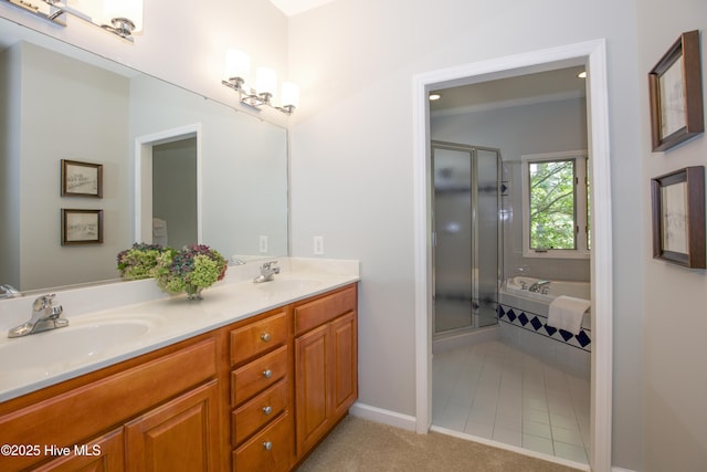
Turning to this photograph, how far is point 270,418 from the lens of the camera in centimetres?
135

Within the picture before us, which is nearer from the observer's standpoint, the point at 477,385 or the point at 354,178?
the point at 354,178

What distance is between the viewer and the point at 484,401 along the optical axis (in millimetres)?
2254

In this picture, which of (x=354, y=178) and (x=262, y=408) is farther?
(x=354, y=178)

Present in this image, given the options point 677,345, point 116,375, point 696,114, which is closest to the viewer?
point 116,375

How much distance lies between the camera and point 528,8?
1670 mm

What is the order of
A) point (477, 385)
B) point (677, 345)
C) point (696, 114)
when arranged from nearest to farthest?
point (696, 114) → point (677, 345) → point (477, 385)

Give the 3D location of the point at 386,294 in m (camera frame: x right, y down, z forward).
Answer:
(0.20, 0.37, 2.02)

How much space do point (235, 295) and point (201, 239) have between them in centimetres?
41

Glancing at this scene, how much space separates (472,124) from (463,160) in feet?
2.16

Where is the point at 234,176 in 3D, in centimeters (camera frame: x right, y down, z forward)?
(-74, -37, 202)

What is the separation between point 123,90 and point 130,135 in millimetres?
190

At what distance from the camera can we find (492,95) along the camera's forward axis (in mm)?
3396

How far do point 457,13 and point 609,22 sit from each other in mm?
728

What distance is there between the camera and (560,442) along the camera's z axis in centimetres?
182

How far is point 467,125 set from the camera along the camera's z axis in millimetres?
3885

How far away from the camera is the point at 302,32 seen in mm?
2281

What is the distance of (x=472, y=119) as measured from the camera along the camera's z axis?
387 centimetres

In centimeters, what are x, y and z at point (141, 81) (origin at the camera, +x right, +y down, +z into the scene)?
(-94, -69, 144)

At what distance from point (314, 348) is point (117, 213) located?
42.2 inches

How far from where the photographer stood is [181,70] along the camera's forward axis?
163 cm

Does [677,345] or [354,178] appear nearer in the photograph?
[677,345]

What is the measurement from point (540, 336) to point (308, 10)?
3387 millimetres
